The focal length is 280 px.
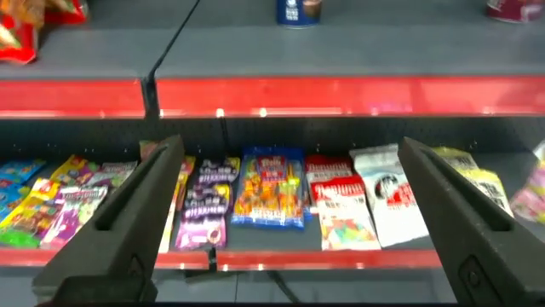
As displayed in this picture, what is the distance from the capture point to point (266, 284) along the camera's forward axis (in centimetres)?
91.8

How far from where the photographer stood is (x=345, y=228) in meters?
0.60

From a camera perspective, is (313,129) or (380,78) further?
(313,129)

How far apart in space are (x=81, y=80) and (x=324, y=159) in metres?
0.58

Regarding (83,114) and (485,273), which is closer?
(485,273)

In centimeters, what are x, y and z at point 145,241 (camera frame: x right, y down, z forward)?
(-4.0, 2.6, 8.7)

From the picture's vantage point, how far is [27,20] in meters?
0.37

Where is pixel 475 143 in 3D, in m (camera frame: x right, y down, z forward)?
(0.563, -0.042, 0.763)

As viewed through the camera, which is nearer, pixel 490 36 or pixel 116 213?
pixel 116 213

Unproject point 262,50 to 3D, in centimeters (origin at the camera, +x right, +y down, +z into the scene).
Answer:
(-1.1, -13.0, 33.5)

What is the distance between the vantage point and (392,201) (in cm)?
62.4

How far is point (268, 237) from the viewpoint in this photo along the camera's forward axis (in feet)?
1.98

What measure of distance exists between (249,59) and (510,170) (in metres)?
0.79

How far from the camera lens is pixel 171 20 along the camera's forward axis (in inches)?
16.93

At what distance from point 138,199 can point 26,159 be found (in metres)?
0.96

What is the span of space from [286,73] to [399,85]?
0.12 metres

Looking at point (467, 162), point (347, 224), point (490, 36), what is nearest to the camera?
point (490, 36)

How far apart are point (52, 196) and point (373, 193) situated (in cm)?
80.2

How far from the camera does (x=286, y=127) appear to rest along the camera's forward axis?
72.1 cm

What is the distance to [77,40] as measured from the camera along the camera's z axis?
0.39 metres

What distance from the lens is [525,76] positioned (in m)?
0.28

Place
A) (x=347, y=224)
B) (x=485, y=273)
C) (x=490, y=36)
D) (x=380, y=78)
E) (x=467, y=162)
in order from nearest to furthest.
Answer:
(x=485, y=273) → (x=380, y=78) → (x=490, y=36) → (x=347, y=224) → (x=467, y=162)

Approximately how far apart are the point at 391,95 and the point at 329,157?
0.47 metres
